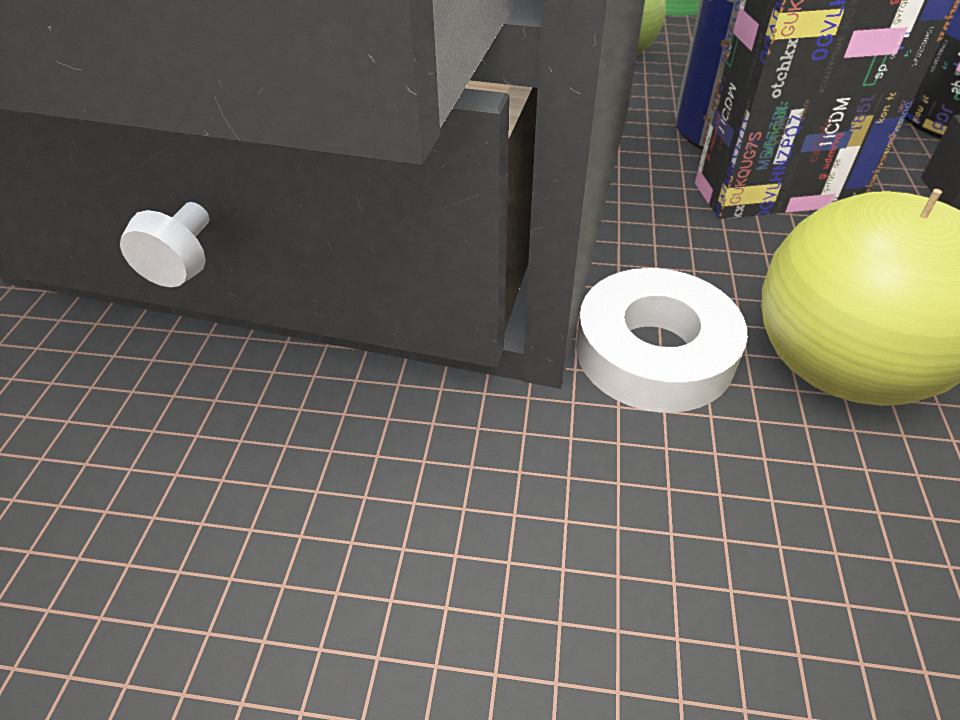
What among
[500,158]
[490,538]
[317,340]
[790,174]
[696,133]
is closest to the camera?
[500,158]

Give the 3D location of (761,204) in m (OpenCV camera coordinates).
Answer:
(0.150, -0.083, 0.362)

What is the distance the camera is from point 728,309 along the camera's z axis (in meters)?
0.29

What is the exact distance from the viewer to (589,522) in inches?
9.52

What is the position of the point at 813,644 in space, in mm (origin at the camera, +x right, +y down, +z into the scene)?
(104, 89, 212)

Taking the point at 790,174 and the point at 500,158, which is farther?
the point at 790,174

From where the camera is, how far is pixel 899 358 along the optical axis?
23.2 cm

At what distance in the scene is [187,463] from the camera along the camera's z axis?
0.857ft

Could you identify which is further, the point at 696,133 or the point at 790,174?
the point at 696,133

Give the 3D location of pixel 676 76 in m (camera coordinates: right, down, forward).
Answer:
(0.141, -0.203, 0.484)

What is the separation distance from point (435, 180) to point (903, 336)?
0.16m

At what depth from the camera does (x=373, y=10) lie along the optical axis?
0.370 feet

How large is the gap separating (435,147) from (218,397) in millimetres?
148

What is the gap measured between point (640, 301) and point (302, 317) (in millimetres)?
145

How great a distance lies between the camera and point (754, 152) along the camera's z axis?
337mm

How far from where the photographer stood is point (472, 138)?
0.20 meters

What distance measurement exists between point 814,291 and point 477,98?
139 mm

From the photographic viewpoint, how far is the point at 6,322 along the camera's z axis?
31.6cm

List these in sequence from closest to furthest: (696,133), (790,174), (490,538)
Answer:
(490,538), (790,174), (696,133)

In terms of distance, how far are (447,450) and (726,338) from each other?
0.12 metres

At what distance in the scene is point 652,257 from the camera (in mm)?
344

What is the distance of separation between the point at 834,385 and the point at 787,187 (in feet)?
0.48
